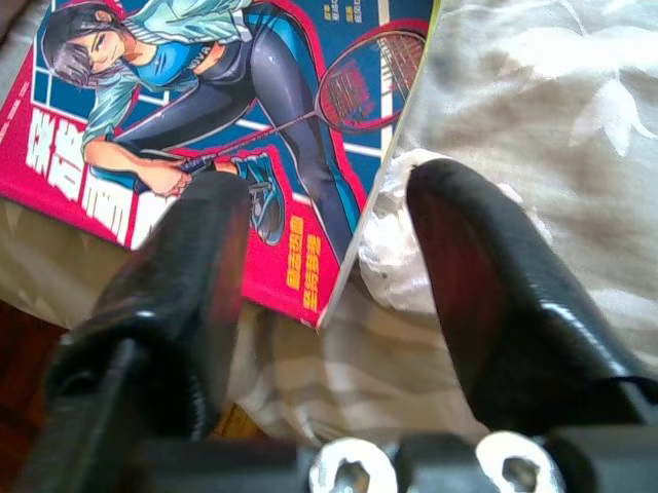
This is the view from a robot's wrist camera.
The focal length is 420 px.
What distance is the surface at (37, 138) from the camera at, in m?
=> 0.216 m
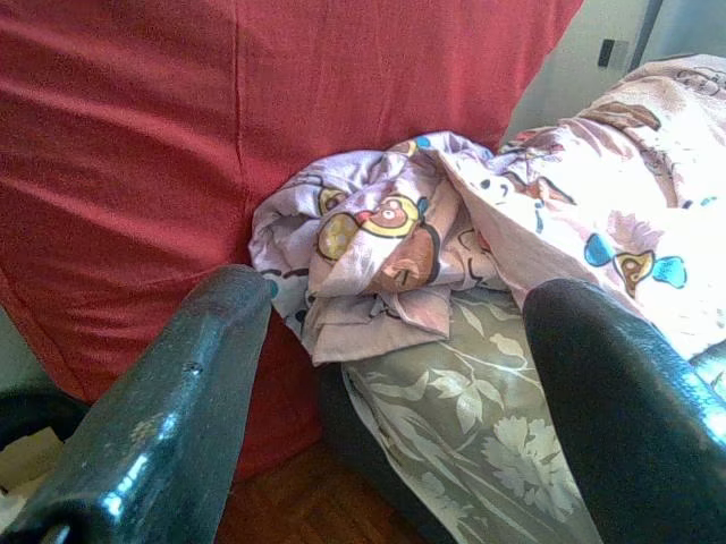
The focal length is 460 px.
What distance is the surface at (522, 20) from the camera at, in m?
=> 0.750 m
